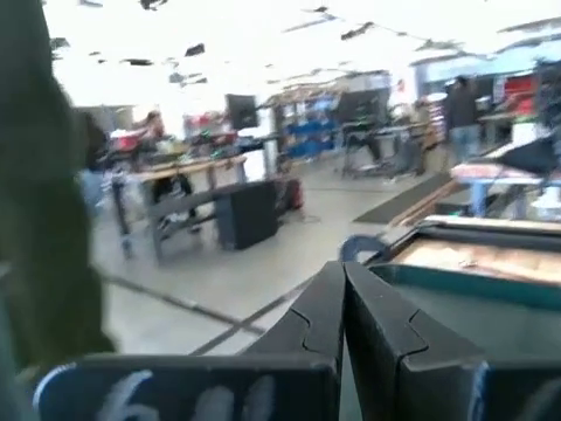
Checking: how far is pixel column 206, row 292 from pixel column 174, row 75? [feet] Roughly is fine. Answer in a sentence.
Taking depth into account, pixel column 206, row 292 and pixel column 174, row 75 are 10 ft apart.
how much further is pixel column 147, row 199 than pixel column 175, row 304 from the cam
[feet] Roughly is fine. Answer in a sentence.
The depth of pixel column 147, row 199 minus the depth of pixel column 175, row 304 comes out to 3 ft.
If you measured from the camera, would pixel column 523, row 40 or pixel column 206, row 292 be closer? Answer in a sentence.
Depth-wise, of pixel column 523, row 40 and pixel column 206, row 292, the nearer is pixel column 206, row 292.
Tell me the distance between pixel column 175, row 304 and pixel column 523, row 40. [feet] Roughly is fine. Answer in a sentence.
Going straight from pixel column 175, row 304 to pixel column 523, row 40 covers 15 ft.
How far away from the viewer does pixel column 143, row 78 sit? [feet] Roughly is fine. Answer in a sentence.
In this image, the depth of pixel column 143, row 78 is roughly 15 ft.
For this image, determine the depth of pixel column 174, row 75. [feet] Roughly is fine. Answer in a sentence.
The estimated depth of pixel column 174, row 75 from the camera is 15 ft.
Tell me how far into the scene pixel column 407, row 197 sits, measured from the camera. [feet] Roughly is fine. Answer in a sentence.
The range from the camera to pixel column 407, row 197 is 14 ft.
